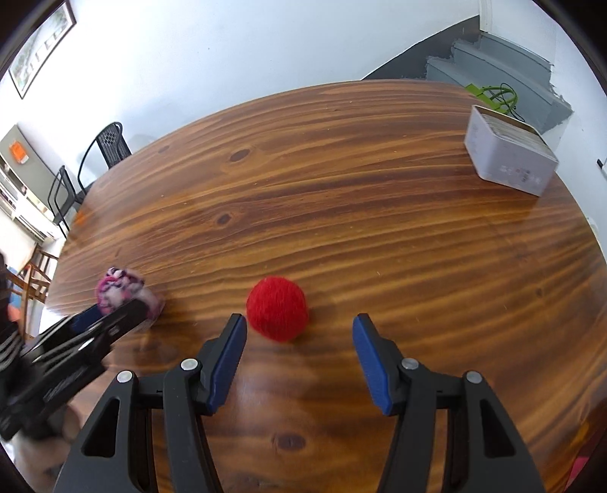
(1) what depth is point (231, 253) at
Tell me briefly.
Solution: That's 0.201 meters.
(2) For this image, determine the depth of point (262, 405). Tell me briefly.
Solution: Depth: 0.134 meters.
(3) Locate a wooden table with one point.
Solution: (342, 212)
(4) Point to a red felt ball, then give the depth in m.
Solution: (277, 309), 0.132 meters
